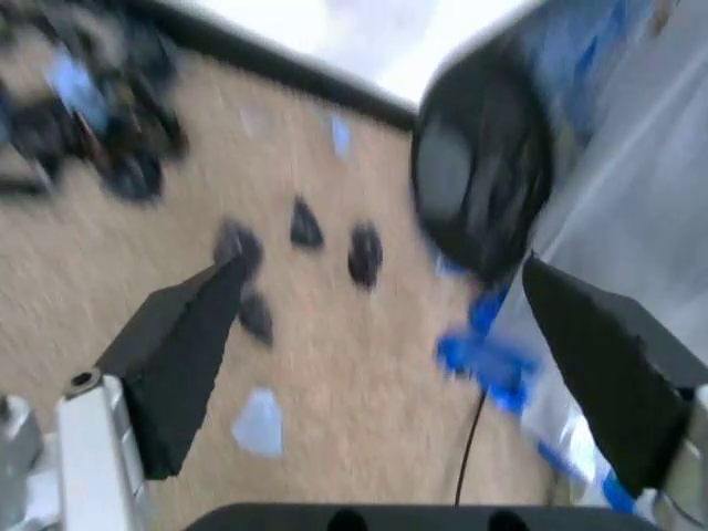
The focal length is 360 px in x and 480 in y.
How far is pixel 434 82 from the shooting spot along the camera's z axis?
0.57 m

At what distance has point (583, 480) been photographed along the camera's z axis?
0.61m

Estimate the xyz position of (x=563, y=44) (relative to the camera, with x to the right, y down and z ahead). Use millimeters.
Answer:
(415, -326, 689)

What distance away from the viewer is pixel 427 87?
59.0 cm

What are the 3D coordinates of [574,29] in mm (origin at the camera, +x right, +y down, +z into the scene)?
(431, -344, 680)

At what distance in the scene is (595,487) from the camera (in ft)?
1.94

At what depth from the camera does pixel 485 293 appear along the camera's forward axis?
0.68 metres

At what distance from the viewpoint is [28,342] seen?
0.994ft

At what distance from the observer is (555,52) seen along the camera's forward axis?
2.279 feet

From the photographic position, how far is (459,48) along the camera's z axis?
0.54 meters

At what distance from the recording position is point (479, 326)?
0.65m
